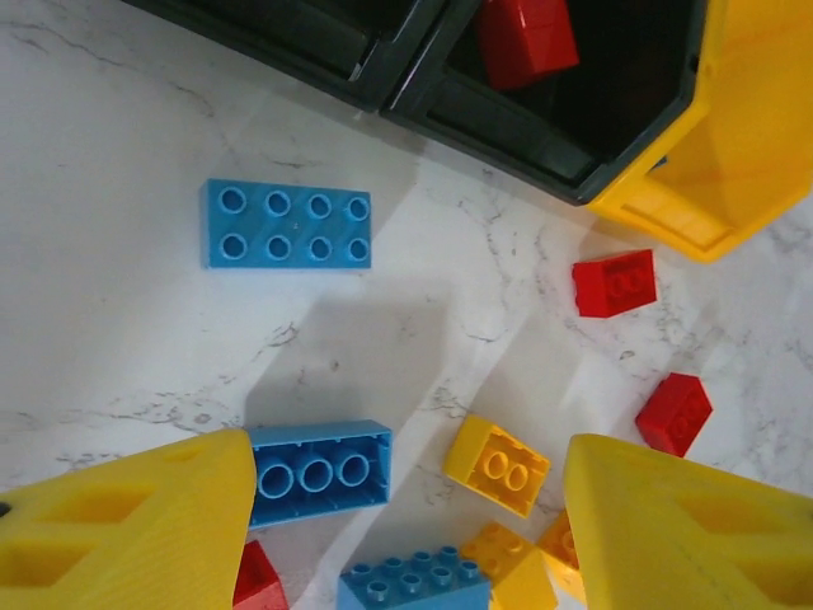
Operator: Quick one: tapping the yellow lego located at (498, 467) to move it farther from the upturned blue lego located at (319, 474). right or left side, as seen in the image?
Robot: left
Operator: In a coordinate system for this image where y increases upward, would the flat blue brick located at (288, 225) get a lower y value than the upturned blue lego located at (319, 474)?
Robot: no
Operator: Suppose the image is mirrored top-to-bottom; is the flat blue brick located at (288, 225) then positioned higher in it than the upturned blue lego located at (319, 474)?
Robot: no
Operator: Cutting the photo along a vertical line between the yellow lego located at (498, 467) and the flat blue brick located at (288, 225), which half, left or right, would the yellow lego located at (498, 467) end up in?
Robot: right
